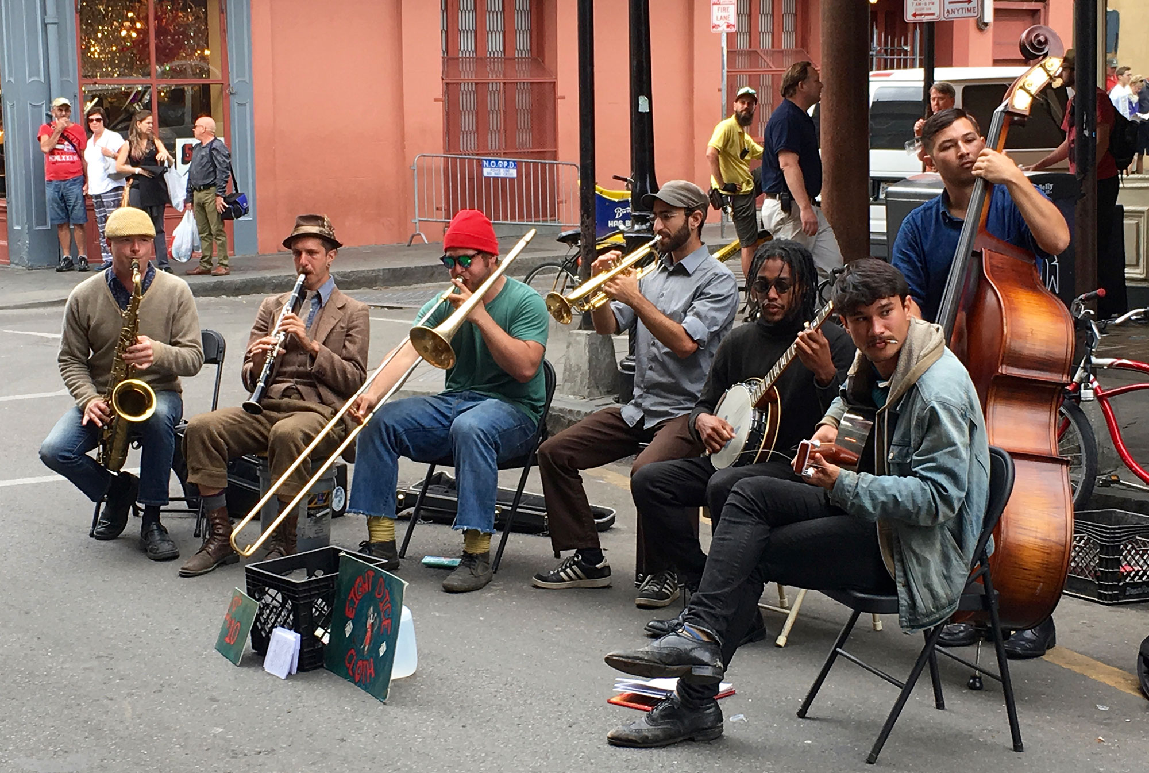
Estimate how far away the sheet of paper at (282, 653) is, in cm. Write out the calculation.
Edge pixels: (291, 630), (278, 678)
Actual size ≈ 16.2 cm
Apparent size = √((291 − 278)² + (678 − 630)²) = 50 px
Focal length ≈ 1480 px
Depth = focal length × actual size / apparent size = 1480 × 16.2 / 50 = 479.5 cm
